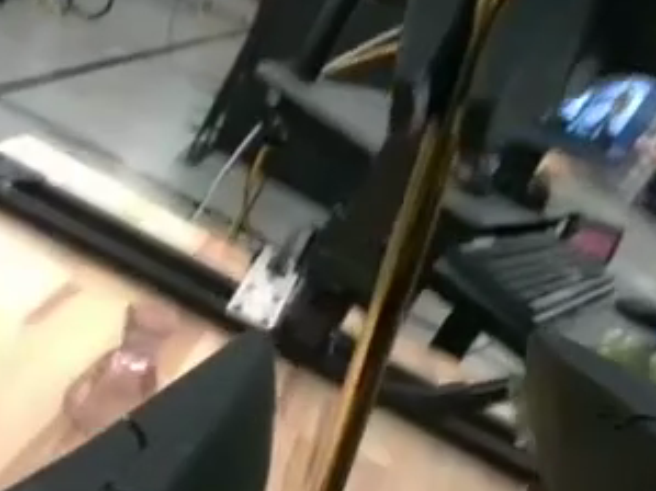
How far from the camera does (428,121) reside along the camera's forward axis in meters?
0.11

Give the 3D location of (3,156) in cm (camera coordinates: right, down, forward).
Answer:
(-34.4, -9.4, 75.5)

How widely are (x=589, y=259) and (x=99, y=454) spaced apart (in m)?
1.26

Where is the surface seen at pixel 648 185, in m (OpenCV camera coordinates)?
(1.820, -0.343, 3.993)

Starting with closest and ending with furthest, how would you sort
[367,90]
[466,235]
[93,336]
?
[93,336]
[466,235]
[367,90]

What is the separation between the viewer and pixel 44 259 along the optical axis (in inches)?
26.28

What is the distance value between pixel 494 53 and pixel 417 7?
14 millimetres

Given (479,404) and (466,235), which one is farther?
(466,235)

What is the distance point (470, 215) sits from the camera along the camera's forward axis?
41.35 inches

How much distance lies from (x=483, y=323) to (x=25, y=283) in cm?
58.4

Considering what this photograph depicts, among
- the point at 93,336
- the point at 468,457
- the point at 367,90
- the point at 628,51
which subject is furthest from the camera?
the point at 367,90

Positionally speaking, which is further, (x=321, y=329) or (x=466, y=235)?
(x=466, y=235)

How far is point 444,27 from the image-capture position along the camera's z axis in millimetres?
107

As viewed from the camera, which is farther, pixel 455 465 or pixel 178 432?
pixel 455 465

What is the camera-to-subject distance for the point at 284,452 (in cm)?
59.5

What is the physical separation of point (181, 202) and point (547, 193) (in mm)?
1950

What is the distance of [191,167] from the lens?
3.30m

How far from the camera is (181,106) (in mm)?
3924

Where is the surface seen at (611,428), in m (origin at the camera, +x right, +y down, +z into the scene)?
(0.032, 0.021, 0.079)

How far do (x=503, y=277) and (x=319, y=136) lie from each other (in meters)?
0.40

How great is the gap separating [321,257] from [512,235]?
22.31 inches

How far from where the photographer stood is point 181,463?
0.07 meters

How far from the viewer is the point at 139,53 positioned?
435.4 centimetres
